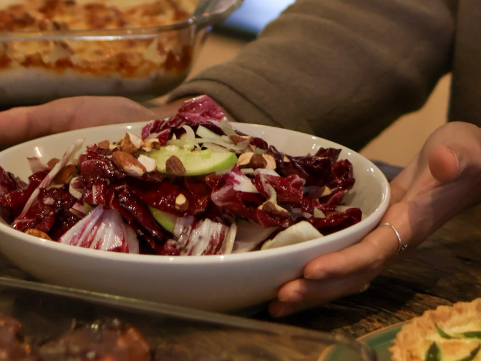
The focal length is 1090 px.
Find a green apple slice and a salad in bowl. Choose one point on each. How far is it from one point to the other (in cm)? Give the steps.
Green apple slice: at (193, 160), depth ≈ 64.4 cm
Salad in bowl: at (179, 191), depth ≈ 62.9 cm
Gap across the image ≈ 1.8 cm
Depth gap = 64.4 - 62.9 = 1.5 cm
Straight-line distance = sqrt(gap across the image^2 + depth gap^2) = sqrt(1.8^2 + 1.5^2) = 2.3 cm
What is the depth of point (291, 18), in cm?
92.6
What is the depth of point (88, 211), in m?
0.625
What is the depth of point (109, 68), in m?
0.943
